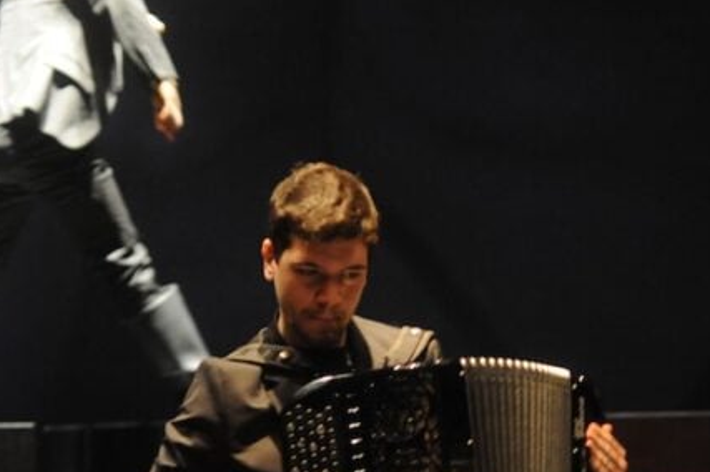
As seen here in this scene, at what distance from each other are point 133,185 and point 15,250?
454mm

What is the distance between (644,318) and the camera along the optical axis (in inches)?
548

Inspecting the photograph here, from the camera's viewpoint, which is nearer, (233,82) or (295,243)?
(295,243)

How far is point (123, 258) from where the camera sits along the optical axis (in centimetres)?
1265

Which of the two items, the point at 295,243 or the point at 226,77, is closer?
the point at 295,243

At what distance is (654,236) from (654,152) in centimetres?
24

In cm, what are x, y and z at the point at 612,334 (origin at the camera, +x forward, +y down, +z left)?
(1385, 28, -73)

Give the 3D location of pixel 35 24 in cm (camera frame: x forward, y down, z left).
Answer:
(1228, -53, 80)

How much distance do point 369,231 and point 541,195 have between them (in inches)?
256

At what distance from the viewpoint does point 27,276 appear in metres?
12.7

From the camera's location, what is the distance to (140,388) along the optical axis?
1296 cm

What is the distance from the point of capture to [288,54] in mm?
13593

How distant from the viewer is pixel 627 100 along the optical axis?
1401 cm

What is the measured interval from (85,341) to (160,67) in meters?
0.85

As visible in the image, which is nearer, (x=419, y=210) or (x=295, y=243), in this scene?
(x=295, y=243)

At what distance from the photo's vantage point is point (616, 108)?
14.0 metres

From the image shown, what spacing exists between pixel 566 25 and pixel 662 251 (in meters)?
0.70

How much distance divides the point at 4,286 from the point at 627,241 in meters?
2.10

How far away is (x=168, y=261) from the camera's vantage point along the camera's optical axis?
42.9 ft

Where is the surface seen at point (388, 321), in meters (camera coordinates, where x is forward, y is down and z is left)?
(13.51, 0.24, -0.09)

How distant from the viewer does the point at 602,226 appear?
1395 cm
